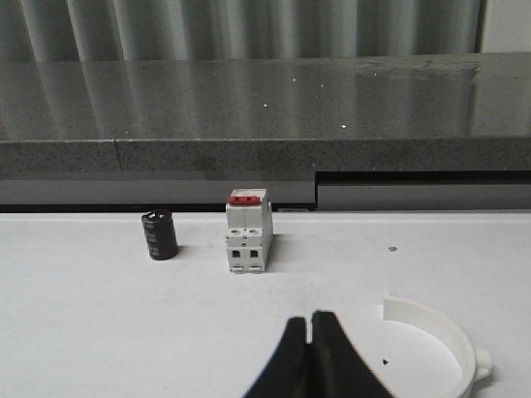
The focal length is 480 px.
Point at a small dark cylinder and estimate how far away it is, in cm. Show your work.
Location: (158, 225)
Edges: (155, 211), (165, 259)
Size in the image = sqrt((165 - 155)^2 + (259 - 211)^2) = 49 px
Real size ≈ 5.2 cm
Distance from the camera = focal length * real size / size in the image = 480 * 5.2 / 49 = 50.9 cm
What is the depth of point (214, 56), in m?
1.074
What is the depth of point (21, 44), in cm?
109.4
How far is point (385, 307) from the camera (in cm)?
40.2
